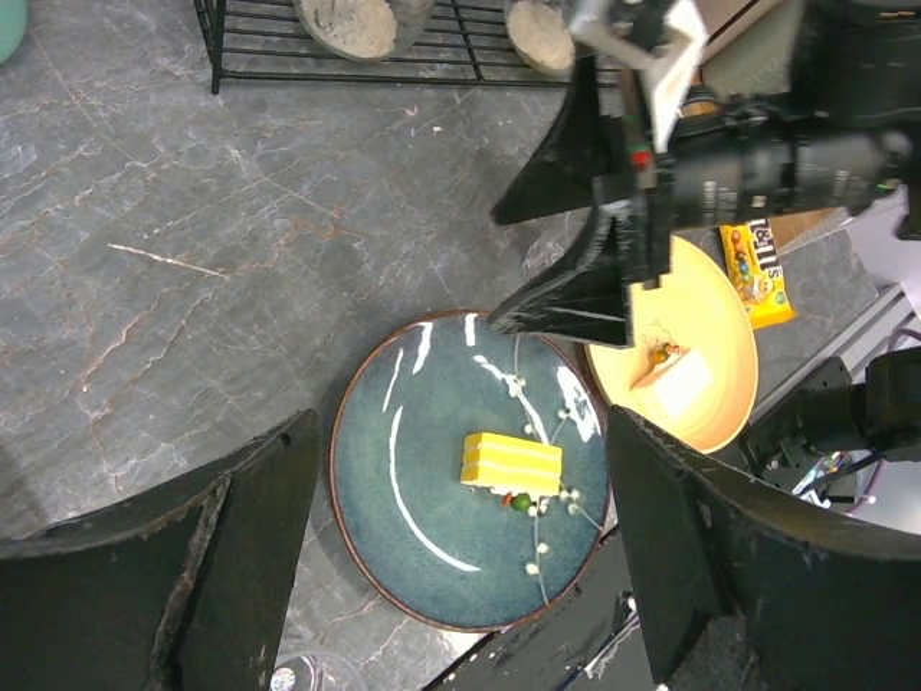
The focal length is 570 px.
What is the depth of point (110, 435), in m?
0.314
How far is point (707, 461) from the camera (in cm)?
10.3
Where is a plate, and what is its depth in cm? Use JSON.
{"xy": [436, 543], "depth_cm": 37.0}
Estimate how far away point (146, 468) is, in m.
0.318
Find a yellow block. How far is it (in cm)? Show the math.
Position in the image: (507, 464)
Edge pixels: (464, 459), (560, 471)
Size in the image = sqrt((560 - 464)^2 + (471 - 459)^2) = 97 px
Physical size ≈ 6.8 cm
Distance from the camera = focal length * physical size / size in the image = 570 * 6.8 / 97 = 40.0 cm
